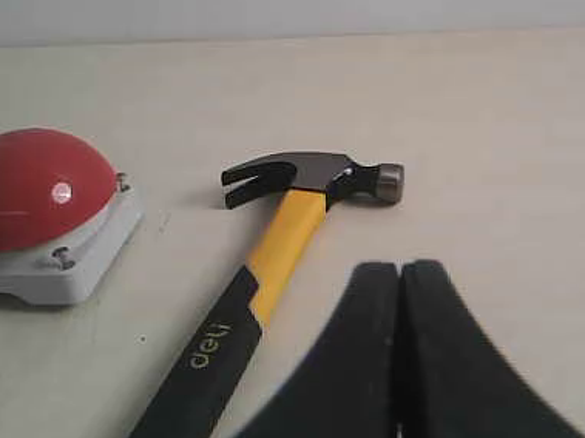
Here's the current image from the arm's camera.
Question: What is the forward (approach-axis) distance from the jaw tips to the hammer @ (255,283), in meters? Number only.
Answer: 0.228

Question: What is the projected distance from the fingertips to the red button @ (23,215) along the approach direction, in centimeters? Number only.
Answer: 24.9

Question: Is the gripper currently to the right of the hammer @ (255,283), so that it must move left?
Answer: Yes

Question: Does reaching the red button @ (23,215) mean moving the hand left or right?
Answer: left

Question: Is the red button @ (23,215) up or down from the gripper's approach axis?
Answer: down

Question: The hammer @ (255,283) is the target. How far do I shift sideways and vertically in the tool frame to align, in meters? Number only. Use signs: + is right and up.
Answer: (-0.067, -0.143)

